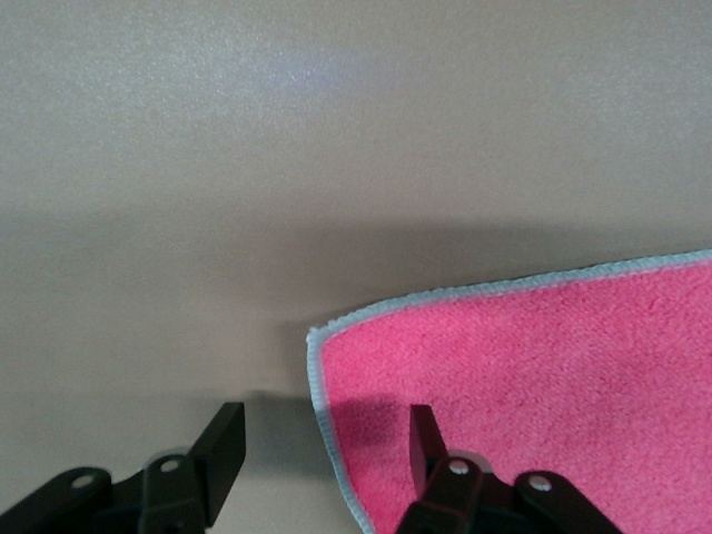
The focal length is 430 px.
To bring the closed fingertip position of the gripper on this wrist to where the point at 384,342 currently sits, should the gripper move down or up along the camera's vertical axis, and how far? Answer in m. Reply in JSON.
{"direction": "up", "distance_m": 0.033}

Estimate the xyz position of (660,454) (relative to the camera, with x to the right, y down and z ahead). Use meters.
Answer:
(0.120, 0.074, 0.170)

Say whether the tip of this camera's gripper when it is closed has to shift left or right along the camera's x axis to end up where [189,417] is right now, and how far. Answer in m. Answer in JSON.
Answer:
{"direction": "left", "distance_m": 0.055}

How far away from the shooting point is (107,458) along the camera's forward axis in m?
0.17

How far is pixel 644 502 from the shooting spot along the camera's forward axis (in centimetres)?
17.4

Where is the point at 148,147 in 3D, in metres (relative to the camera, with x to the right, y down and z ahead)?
(-0.071, -0.041, 0.144)

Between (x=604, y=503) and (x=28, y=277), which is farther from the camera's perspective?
(x=604, y=503)

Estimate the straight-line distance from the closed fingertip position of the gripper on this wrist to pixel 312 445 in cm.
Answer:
1.3

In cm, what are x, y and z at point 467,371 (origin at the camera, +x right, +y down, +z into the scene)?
(4.1, 3.8, 16.1)

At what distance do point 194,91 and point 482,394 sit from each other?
14.8 centimetres

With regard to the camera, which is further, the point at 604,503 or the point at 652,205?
the point at 604,503

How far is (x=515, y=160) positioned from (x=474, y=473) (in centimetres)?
9.9

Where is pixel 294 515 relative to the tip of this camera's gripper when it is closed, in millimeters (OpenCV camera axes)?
(-16, 42, 12)

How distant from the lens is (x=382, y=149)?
5.71 inches

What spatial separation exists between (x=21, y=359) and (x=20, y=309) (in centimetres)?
2.0

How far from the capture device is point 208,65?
139 mm

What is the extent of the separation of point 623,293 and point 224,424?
0.482 ft

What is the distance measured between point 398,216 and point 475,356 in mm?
60

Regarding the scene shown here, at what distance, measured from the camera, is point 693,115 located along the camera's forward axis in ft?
0.47

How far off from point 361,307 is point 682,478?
14.8cm

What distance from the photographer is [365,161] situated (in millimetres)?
146

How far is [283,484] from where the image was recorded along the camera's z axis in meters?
0.17

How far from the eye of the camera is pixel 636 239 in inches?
6.01

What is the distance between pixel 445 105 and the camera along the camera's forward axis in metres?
0.14
